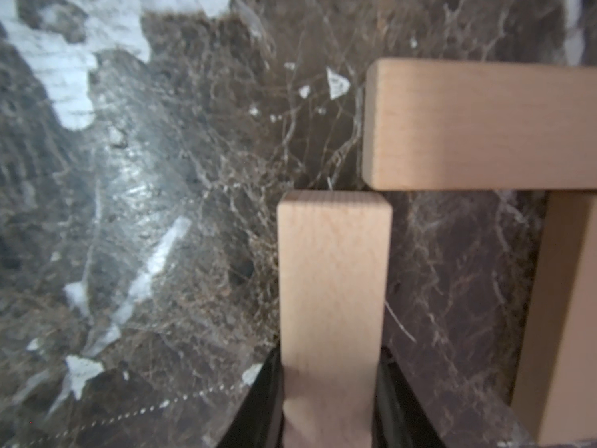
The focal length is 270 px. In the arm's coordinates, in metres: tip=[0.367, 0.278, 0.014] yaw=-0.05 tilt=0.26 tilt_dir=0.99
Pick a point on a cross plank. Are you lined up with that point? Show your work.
Cross plank: pixel (529, 121)
Where the gripper would land: (329, 363)
Gap right in the picture ≈ 0.048 m
Gap up in the picture ≈ 0.077 m
Picture right, in the arm's axes = (cos(yaw), sin(yaw)) = (cos(-0.05), sin(-0.05)) = (0.999, -0.050)
Picture up, in the arm's axes = (-sin(yaw), cos(yaw)) = (0.050, 0.999)
Move = gap right * picture right + gap up * picture up = 0.048 * (0.999, -0.050) + 0.077 * (0.050, 0.999) = (0.052, 0.075) m
New position = tip + move = (0.367, 0.278) + (0.052, 0.075) = (0.419, 0.353) m
Length of the move = sqrt(0.052^2 + 0.075^2) = 0.091 m
Lined up (within 0.02 m)? 0.091 >= 0.02, so no
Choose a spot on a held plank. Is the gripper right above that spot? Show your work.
Held plank: pixel (333, 280)
Where the gripper would land: (329, 363)
Gap right in the picture ≈ -0.001 m
Gap up in the picture ≈ 0.038 m
Picture right, in the arm's axes = (cos(yaw), sin(yaw)) = (cos(-0.05), sin(-0.05)) = (0.999, -0.050)
Picture up, in the arm's axes = (-sin(yaw), cos(yaw)) = (0.050, 0.999)
Move = gap right * picture right + gap up * picture up = -0.001 * (0.999, -0.050) + 0.038 * (0.050, 0.999) = (0.001, 0.038) m
New position = tip + move = (0.367, 0.278) + (0.001, 0.038) = (0.368, 0.316) m
Length of the move = sqrt(0.001^2 + 0.038^2) = 0.038 m
Lined up (within 0.02 m)? 0.038 >= 0.02, so no
